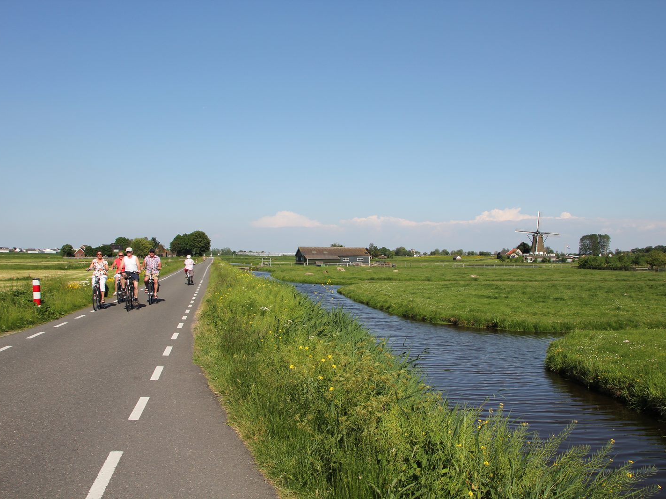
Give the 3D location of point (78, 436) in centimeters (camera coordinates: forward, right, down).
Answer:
(600, -313, 230)

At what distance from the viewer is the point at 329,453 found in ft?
17.0

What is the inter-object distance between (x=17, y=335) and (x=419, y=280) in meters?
48.4

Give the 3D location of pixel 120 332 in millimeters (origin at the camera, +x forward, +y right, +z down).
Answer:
(14435, -6282, 2456)

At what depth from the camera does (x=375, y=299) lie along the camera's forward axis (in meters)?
36.0

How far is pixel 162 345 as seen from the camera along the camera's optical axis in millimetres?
12616

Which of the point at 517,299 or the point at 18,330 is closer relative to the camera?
the point at 18,330

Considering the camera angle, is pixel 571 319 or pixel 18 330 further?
pixel 571 319

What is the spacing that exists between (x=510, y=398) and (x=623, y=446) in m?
3.16

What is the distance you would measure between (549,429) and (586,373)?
5.25 metres

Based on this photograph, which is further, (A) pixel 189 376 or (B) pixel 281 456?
(A) pixel 189 376

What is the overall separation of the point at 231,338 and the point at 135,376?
2.26 m

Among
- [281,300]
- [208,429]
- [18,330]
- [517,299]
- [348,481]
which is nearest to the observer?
[348,481]

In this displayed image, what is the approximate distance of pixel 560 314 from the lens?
27049 millimetres

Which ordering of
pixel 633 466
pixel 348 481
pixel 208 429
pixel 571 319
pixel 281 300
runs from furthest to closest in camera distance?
pixel 571 319 > pixel 281 300 > pixel 633 466 > pixel 208 429 > pixel 348 481

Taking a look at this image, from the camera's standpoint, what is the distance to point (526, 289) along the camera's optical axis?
41.0 meters

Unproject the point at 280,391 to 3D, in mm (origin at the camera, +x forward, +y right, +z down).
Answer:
(6909, -747, 2014)

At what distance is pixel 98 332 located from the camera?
46.9 ft

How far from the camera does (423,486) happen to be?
4.38 m

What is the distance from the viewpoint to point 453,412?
267 inches

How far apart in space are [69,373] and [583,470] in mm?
8627

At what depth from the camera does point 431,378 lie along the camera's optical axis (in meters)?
14.1

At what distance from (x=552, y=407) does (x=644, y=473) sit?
4580mm
